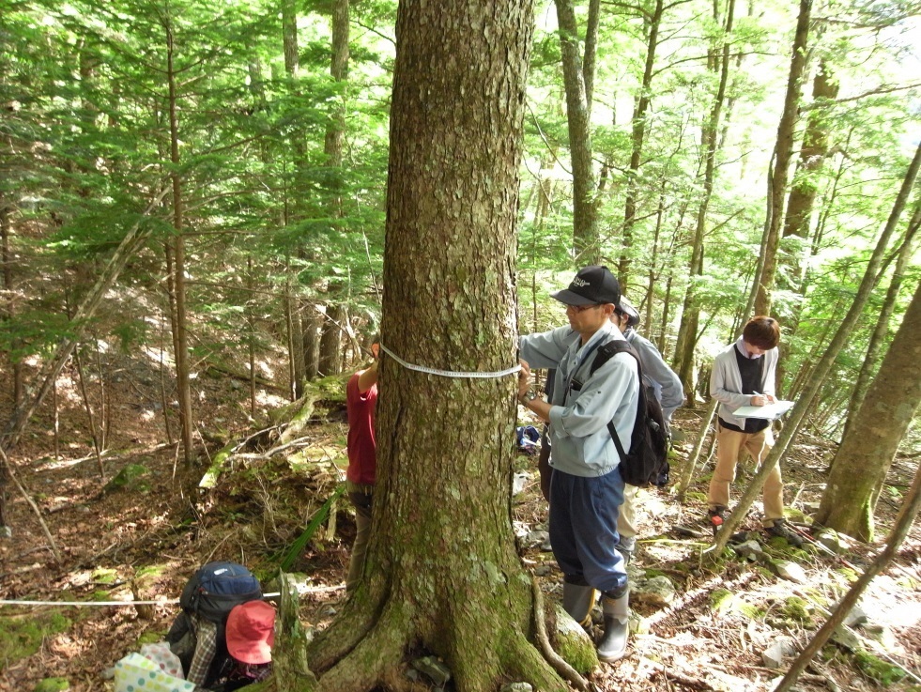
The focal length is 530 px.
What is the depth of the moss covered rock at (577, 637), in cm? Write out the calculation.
Edge pixels: (553, 618), (598, 667)
Physical span ≈ 36.7 cm
Apparent span = √((598 − 553)² + (667 − 618)²) = 67 px
Depth = focal length × physical span ÷ apparent span = 530 × 36.7 ÷ 67 = 290.3 cm
